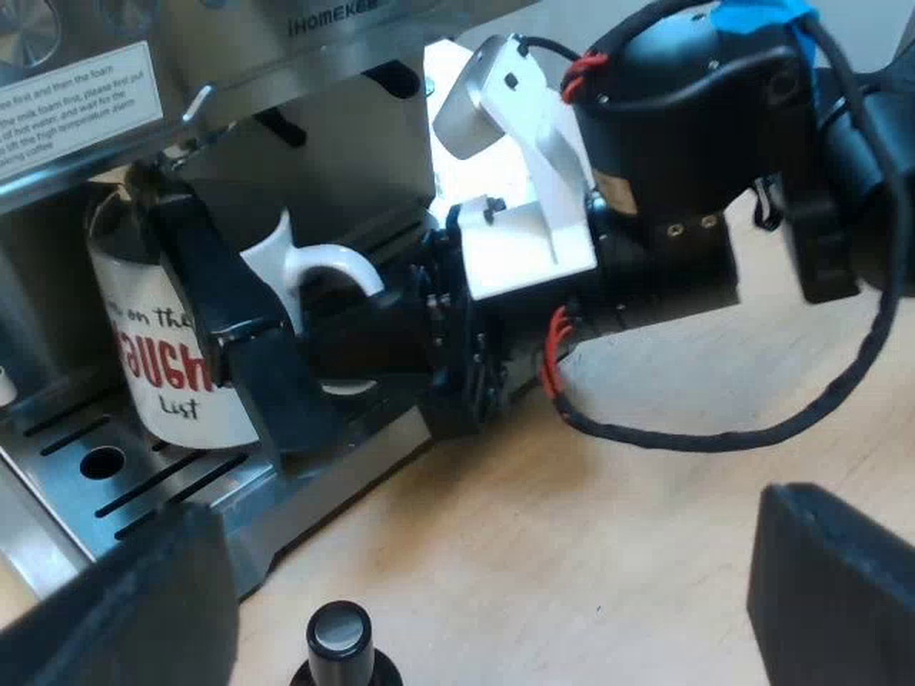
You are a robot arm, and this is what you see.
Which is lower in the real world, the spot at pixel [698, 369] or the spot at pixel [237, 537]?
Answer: The spot at pixel [698, 369]
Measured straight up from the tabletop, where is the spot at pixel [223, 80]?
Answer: About 243 mm
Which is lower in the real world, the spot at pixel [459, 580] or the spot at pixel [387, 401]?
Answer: The spot at pixel [459, 580]
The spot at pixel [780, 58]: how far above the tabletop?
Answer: About 260 mm
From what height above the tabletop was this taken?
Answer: About 372 mm
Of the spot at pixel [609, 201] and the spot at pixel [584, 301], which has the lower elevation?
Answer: The spot at pixel [584, 301]
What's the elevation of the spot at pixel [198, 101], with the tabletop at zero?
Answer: About 239 mm
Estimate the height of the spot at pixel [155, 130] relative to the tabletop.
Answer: About 235 mm
